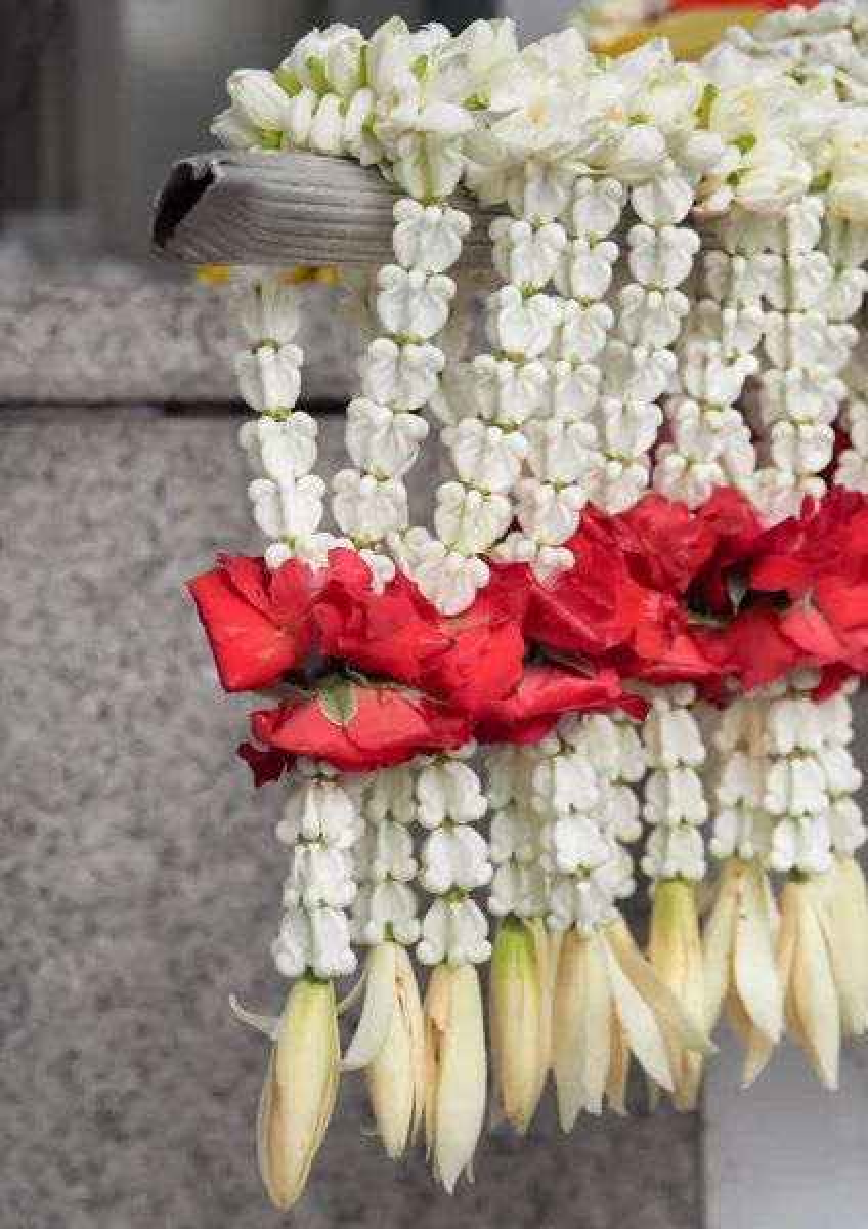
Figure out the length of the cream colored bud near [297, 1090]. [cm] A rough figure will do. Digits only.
4
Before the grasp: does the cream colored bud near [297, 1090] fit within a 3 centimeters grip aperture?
Yes
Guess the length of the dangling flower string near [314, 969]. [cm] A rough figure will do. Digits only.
9
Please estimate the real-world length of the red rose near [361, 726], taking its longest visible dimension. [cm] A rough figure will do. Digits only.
4
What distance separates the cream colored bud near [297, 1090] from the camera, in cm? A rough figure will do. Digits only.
47
